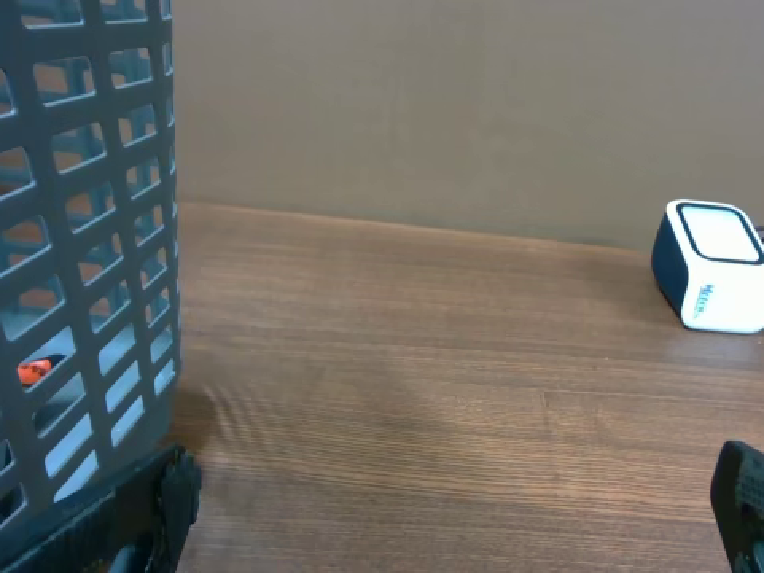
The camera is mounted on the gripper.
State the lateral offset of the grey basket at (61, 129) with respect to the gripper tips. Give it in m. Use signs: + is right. -0.129
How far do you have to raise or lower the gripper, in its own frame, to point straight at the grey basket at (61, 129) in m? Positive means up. 0.045
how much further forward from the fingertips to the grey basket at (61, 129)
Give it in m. 0.102
